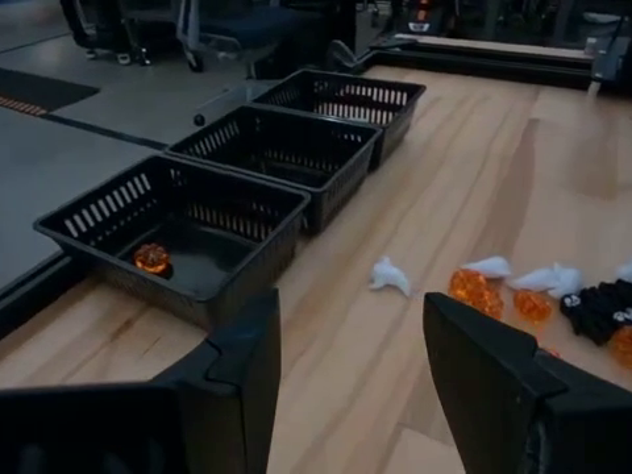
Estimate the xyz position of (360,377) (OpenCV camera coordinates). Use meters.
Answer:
(0.025, 0.078, 0.236)

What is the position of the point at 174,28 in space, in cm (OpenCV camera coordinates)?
(-118.9, -175.6, 363.4)

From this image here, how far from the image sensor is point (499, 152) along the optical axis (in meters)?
0.42

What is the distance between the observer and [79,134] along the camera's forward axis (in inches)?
100.32

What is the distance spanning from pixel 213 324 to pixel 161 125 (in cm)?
260.0

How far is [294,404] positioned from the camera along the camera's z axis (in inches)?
8.90

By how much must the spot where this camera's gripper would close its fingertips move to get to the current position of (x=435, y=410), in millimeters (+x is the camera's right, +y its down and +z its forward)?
(47, 70, 108)

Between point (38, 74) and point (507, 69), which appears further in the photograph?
point (38, 74)

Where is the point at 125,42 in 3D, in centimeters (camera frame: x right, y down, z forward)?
(-160.0, -163.5, 365.0)

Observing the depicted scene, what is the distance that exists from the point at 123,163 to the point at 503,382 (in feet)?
7.96

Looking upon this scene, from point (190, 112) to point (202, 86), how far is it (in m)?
0.47

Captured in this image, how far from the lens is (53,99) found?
3.04 metres

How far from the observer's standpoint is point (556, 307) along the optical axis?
262 millimetres

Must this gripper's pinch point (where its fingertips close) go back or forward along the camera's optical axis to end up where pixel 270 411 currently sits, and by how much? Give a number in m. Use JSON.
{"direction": "back", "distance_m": 0.019}

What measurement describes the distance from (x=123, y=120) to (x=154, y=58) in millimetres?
1281

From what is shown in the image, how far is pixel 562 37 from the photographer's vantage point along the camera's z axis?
210.3 centimetres

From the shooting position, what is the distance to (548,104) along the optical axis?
1.649 feet

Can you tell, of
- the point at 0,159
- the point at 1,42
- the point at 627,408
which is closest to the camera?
the point at 627,408

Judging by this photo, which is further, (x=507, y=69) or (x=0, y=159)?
(x=0, y=159)

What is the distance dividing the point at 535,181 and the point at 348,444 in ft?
0.96

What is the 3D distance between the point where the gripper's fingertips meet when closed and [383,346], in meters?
0.15

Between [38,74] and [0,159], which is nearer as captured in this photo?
[0,159]

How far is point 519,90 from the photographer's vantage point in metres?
0.55

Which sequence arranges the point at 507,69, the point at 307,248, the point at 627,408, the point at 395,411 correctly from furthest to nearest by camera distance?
the point at 507,69 > the point at 307,248 > the point at 395,411 > the point at 627,408

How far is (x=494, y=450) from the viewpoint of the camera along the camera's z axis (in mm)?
73

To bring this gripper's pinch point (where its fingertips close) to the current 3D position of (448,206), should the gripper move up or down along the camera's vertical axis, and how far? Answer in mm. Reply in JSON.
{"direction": "up", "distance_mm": 46}

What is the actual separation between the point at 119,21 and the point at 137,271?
407.6cm
